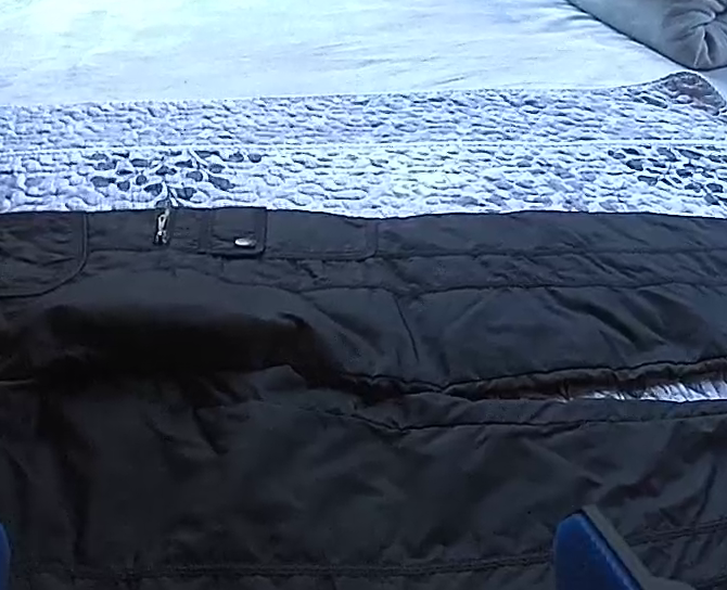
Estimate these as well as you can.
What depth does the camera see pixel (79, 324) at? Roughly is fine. Maybe 40 centimetres.
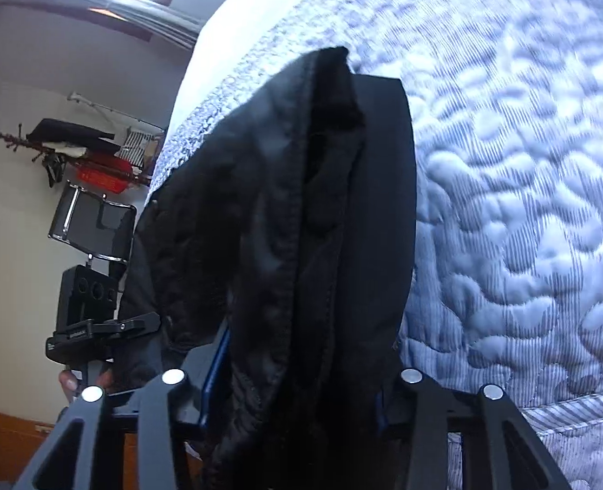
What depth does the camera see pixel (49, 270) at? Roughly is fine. Maybe 152 centimetres.
